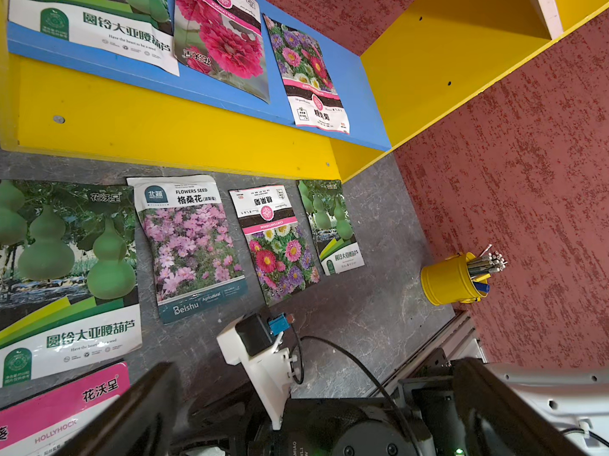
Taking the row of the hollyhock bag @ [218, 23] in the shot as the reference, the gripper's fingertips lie below it.
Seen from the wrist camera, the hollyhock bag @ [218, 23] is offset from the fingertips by 0.115 m to the left.
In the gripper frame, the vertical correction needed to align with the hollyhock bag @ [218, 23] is 0.121 m up.
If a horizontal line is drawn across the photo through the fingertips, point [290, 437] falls below it.
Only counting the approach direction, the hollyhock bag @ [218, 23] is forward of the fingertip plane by 0.333 m.
